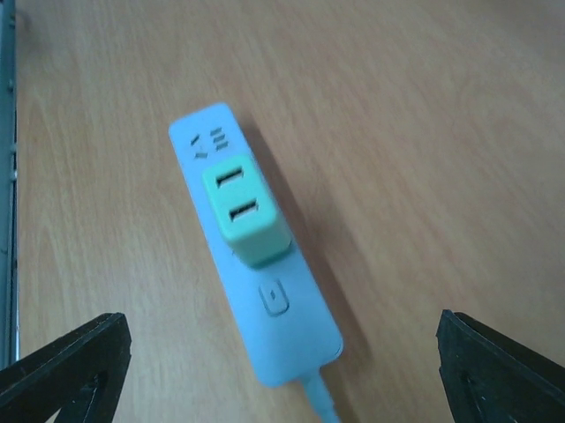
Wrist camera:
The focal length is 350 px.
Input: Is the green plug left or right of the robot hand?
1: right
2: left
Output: 2
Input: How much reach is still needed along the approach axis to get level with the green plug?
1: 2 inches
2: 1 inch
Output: 1
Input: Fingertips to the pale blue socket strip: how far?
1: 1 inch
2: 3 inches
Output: 2
